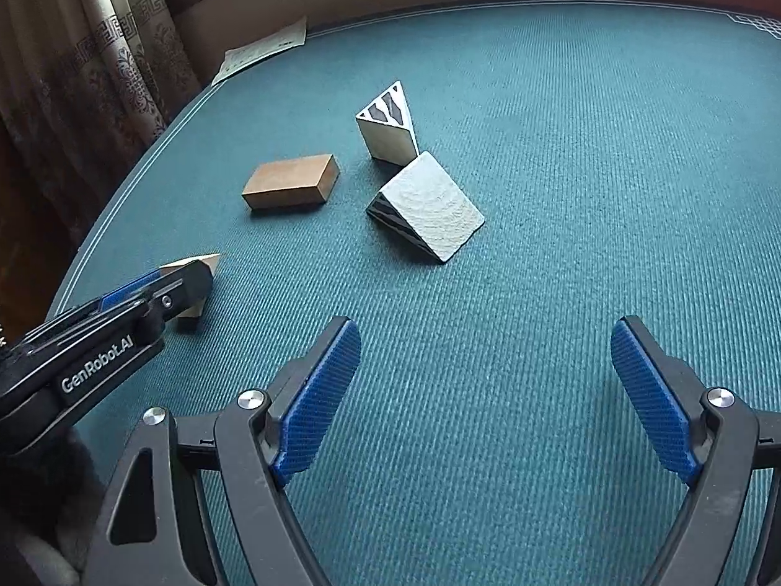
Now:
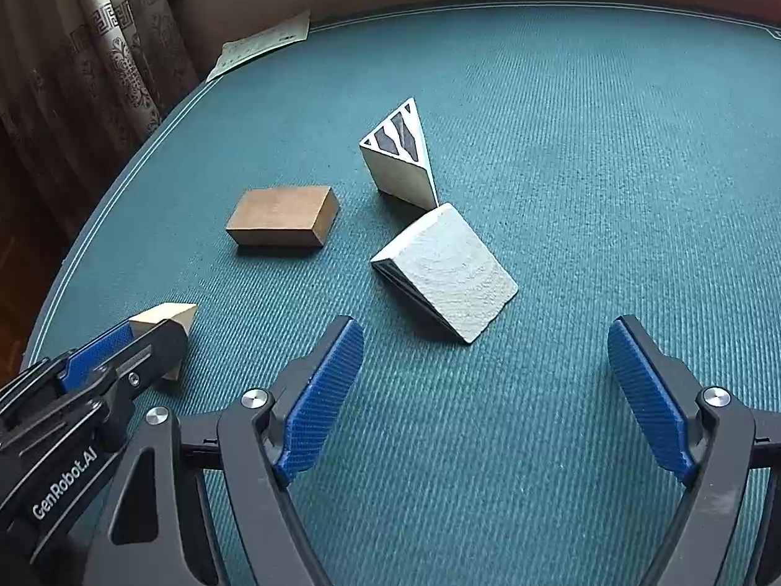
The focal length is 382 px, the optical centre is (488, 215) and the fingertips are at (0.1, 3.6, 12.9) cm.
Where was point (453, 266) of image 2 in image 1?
[429, 198]
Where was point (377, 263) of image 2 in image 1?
[370, 206]
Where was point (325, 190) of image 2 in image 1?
[327, 157]
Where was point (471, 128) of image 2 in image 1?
[449, 105]
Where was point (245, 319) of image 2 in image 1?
[260, 263]
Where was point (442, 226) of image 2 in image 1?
[421, 168]
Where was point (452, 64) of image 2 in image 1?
[434, 57]
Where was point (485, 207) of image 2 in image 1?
[459, 163]
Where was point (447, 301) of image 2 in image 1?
[425, 226]
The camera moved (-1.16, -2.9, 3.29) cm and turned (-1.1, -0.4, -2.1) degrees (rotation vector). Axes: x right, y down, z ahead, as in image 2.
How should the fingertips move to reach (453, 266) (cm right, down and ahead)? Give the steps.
In image 1: (429, 198)
Lens distortion: small
With the camera's turn undone = (429, 198) rotated by (1.1, 0.4, 2.1) degrees = (432, 189)
Shift in y = 189 - 266 = -77 px
Pixels from centre = 189 - 215 = -26 px
Depth = (focal length * move down - pixels from centre * move ahead) / shift = (382 * (-2.9) - (-26) * 3.29) / (-77) = (-1107.8 - (-85.54)) / (-77) = -1022.26 / (-77) = 13.3 cm
Right of the camera = (x - centre x) * depth / focal length = (453 - 488) * 13.3 / 382 = -1.2 cm
Down from the camera = (y - centre y) * depth / focal length = (266 - 215) * 13.3 / 382 = 1.8 cm
From the fingertips = (right, down, depth) - fingertips = (-1.2, 1.8, 13.3) - (0.1, 3.6, 12.9) = (-1.3, -1.8, 0.4) cm
Would closing now pinch that exact spot? maybe
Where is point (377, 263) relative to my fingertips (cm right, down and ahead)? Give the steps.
In image 1: (370, 206)
Lens distortion: small
With the camera's turn undone = (370, 206) rotated by (1.1, 0.4, 2.1) degrees = (373, 194)
Shift in y = 194 - 263 = -69 px
Pixels from centre = 194 - 215 = -21 px
Depth = (focal length * move down - pixels from centre * move ahead) / shift = (382 * (-2.9) - (-21) * 3.29) / (-69) = (-1107.8 - (-69.09)) / (-69) = -1038.71 / (-69) = 15.1 cm
Right of the camera = (x - centre x) * depth / focal length = (377 - 488) * 15.1 / 382 = -4.4 cm
Down from the camera = (y - centre y) * depth / focal length = (263 - 215) * 15.1 / 382 = 1.9 cm
From the fingertips = (right, down, depth) - fingertips = (-4.4, 1.9, 15.1) - (0.1, 3.6, 12.9) = (-4.5, -1.7, 2.2) cm
Would closing now pinch that exact spot? no
